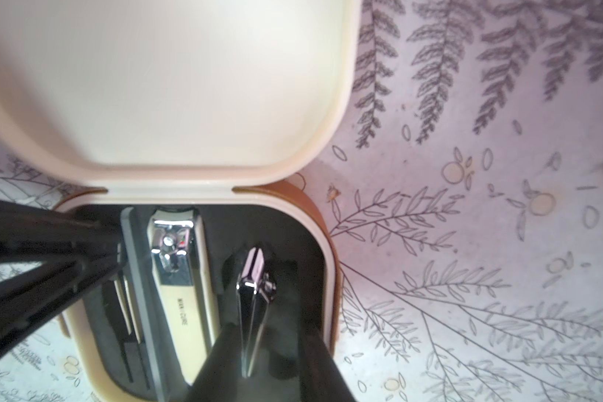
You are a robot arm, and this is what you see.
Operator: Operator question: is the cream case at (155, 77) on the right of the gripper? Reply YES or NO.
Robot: NO
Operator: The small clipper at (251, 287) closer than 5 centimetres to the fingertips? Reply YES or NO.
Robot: YES
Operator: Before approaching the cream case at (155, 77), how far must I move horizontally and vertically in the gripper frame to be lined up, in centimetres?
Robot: left by 3.2, up by 8.5
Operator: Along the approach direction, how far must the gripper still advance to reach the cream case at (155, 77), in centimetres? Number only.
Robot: 1.4
